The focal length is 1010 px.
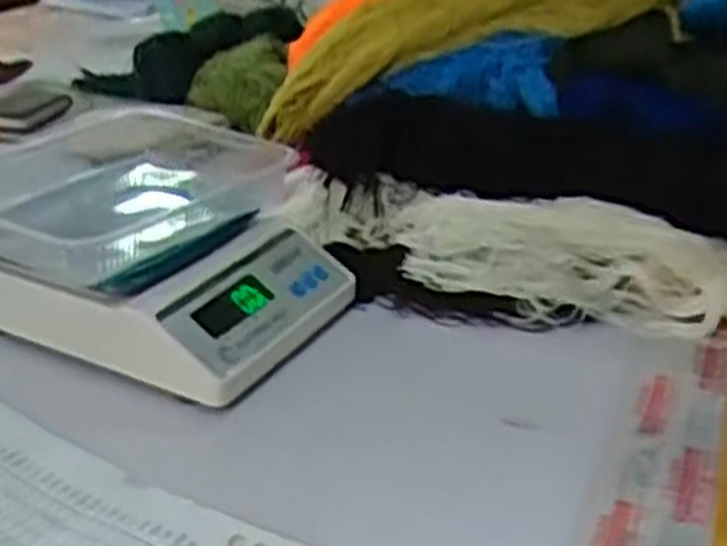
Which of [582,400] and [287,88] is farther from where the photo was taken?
[287,88]

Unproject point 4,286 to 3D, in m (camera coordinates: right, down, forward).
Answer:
(-0.252, 0.010, 0.700)

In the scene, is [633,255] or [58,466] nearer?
[58,466]

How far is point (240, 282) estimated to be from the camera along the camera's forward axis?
2.420 ft

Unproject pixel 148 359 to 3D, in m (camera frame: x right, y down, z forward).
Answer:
(-0.142, 0.057, 0.661)

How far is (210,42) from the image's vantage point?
1.21m

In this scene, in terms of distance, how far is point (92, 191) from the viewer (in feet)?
2.77

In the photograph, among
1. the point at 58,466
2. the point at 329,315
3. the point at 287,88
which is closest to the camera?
the point at 58,466

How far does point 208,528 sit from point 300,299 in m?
0.25

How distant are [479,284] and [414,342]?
7.4 centimetres

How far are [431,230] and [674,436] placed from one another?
26.4cm

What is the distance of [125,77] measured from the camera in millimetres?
1236

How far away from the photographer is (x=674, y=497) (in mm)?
621

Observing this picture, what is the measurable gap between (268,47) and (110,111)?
0.692 ft

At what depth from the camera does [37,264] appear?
2.135ft

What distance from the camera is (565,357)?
31.40 inches

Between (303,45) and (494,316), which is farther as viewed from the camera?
(303,45)

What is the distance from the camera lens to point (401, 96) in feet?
2.95

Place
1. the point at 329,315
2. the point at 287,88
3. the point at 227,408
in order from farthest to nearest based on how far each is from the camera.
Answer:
the point at 287,88, the point at 329,315, the point at 227,408

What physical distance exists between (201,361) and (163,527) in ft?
0.44

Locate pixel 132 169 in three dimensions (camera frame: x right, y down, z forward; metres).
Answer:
(-0.194, -0.087, 0.840)

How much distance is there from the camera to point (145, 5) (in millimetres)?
1594

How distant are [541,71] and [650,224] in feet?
0.53
